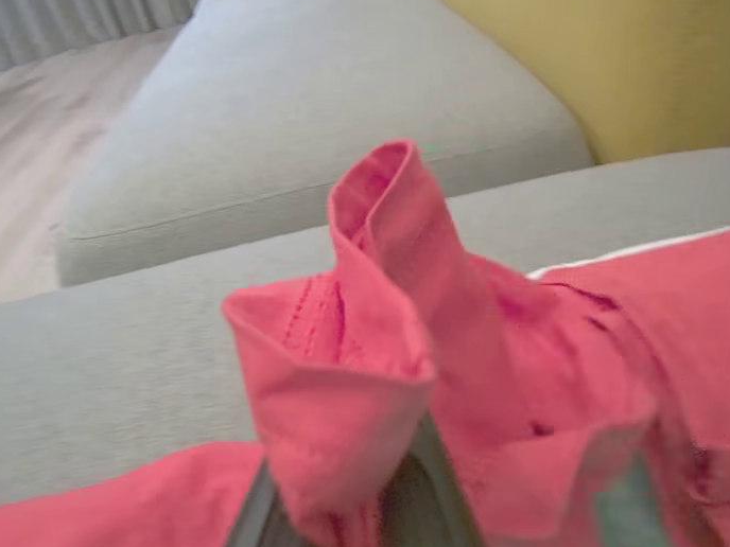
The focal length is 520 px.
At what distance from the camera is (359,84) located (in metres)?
0.585

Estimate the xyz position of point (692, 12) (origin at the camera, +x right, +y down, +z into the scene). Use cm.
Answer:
(25.2, -20.1, 41.3)

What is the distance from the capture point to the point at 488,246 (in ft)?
0.980

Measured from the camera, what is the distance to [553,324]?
174 millimetres

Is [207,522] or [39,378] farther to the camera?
[39,378]

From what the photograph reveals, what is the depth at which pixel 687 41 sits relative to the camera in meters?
0.426

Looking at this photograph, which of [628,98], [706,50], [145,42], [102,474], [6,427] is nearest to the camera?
[102,474]

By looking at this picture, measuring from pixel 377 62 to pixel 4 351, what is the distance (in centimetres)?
50.4

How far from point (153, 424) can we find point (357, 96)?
432 millimetres

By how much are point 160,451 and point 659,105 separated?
0.480 metres

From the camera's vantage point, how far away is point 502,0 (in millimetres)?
742

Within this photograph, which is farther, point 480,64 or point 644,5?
point 480,64

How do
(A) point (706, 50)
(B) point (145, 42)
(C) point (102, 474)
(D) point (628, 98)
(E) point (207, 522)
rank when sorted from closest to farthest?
(E) point (207, 522) → (C) point (102, 474) → (A) point (706, 50) → (D) point (628, 98) → (B) point (145, 42)

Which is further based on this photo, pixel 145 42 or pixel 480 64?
pixel 145 42

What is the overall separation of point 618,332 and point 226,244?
392 mm

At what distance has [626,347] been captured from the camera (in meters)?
0.162

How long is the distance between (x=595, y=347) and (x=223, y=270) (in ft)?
0.766

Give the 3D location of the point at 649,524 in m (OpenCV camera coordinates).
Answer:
(0.089, 0.078, 0.159)

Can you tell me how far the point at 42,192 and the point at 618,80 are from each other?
1548mm

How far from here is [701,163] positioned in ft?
1.175

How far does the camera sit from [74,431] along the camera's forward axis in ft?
0.741

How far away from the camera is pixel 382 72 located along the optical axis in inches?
23.71

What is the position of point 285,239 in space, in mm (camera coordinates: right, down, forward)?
(-54, -23, 357)
